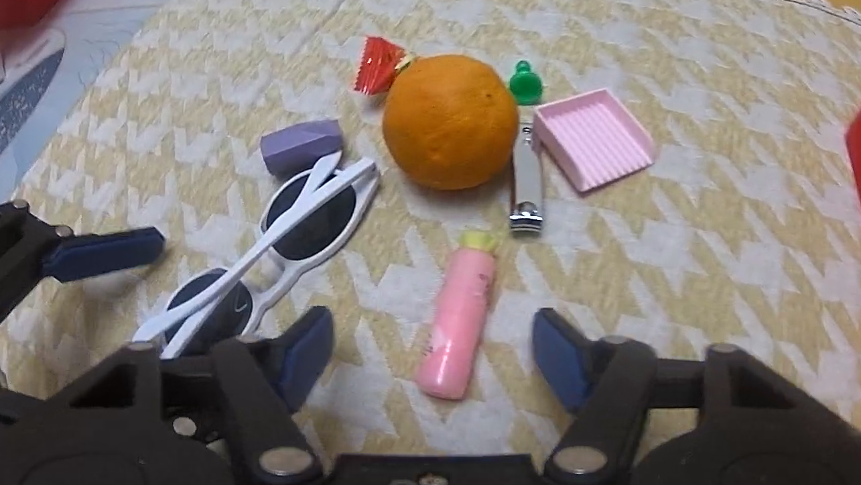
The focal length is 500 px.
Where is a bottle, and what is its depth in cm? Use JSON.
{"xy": [443, 374], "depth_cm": 15.6}
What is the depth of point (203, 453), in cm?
5.4
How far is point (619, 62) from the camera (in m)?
0.244
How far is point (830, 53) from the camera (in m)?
0.237
